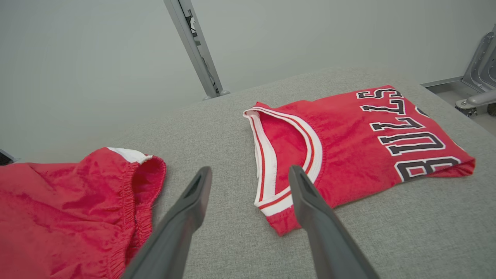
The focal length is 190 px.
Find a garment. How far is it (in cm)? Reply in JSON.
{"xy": [364, 142], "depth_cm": 19.8}
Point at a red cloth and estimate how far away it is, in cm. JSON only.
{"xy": [76, 204], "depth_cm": 22.4}
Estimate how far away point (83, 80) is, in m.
0.621
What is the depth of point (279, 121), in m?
0.250
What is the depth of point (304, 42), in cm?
60.3
